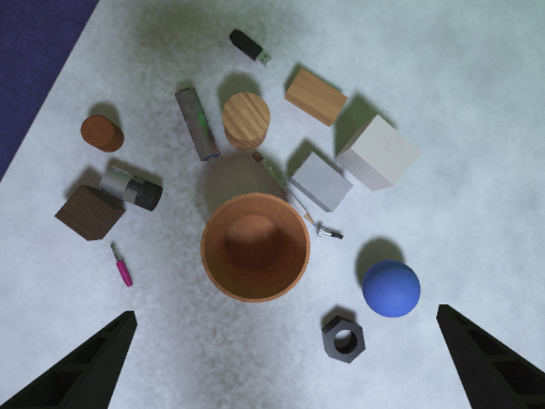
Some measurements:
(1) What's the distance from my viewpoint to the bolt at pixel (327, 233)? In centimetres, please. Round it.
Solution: 38 centimetres
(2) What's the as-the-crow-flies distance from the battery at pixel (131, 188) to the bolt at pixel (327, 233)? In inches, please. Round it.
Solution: 8 inches
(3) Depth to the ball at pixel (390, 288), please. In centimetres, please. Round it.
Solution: 34 centimetres
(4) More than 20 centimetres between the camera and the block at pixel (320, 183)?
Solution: Yes
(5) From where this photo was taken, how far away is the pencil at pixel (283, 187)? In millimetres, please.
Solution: 380 millimetres
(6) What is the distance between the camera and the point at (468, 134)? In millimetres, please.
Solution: 409 millimetres
